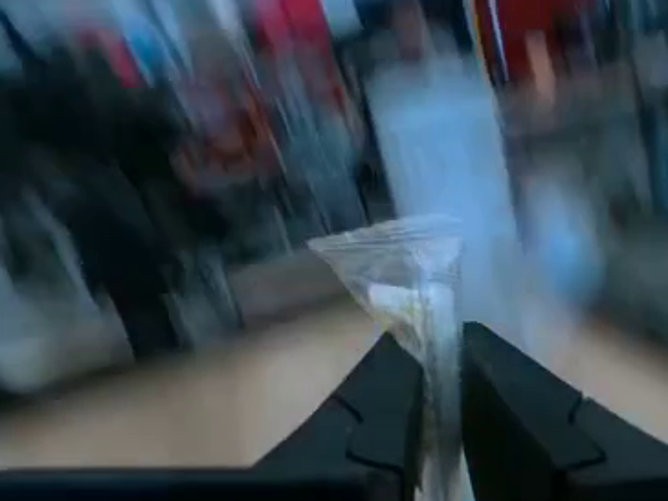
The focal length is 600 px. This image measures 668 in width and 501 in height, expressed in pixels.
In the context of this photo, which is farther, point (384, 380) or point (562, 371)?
point (562, 371)

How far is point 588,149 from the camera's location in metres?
3.505

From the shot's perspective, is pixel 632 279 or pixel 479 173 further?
pixel 632 279

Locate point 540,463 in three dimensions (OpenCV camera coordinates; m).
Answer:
(0.022, 0.022, 0.061)

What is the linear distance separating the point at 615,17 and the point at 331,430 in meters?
4.249

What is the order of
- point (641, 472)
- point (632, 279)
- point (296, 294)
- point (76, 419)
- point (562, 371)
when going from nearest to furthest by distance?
point (641, 472)
point (562, 371)
point (76, 419)
point (296, 294)
point (632, 279)

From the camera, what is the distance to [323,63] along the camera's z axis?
2392 millimetres

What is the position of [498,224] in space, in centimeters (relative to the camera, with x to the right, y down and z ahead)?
(14.1, -2.2, 49.7)

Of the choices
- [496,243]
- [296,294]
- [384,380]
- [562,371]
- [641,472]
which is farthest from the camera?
[296,294]

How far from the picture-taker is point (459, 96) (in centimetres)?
47.4

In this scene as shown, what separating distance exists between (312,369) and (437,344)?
18.71 inches

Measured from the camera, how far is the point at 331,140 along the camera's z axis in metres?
2.412

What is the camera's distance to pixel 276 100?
2.358m

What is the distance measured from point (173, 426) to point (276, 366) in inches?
4.33

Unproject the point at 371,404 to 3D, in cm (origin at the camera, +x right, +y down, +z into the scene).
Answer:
(0.5, 1.9, 7.2)

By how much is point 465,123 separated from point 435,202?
6.8 cm

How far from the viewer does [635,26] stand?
11.977 feet

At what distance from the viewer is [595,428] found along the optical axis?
64mm

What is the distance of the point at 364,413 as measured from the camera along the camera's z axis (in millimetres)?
70

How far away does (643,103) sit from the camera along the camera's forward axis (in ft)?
8.998

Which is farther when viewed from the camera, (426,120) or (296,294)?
(296,294)

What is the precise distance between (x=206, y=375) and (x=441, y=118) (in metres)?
0.341
